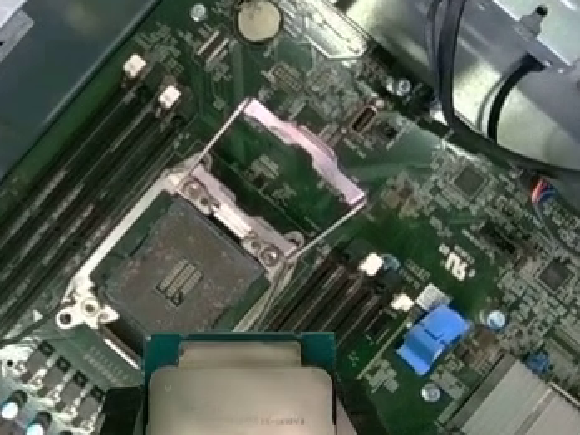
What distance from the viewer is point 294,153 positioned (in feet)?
1.004

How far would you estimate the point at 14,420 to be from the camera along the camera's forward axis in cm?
29.2

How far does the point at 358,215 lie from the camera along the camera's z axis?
0.311 m

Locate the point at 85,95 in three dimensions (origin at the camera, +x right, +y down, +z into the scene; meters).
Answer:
(-0.093, -0.056, 0.290)

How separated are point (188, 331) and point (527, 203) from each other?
0.167 meters

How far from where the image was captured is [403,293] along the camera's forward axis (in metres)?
0.309

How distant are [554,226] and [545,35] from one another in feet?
0.385

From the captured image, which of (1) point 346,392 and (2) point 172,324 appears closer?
(1) point 346,392

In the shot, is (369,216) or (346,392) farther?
(369,216)

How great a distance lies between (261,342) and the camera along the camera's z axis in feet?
0.533

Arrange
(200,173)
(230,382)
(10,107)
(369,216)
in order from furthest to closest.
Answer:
1. (369,216)
2. (200,173)
3. (10,107)
4. (230,382)

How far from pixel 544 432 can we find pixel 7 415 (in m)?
0.237

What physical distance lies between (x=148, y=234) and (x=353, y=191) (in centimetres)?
9.6

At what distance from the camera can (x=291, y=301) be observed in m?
0.305

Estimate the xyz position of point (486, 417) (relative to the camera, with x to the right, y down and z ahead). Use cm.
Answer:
(8.5, 8.7, 31.4)

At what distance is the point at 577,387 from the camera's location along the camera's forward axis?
1.087 ft

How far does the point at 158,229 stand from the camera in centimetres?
29.4

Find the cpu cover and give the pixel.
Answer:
[311, 150]
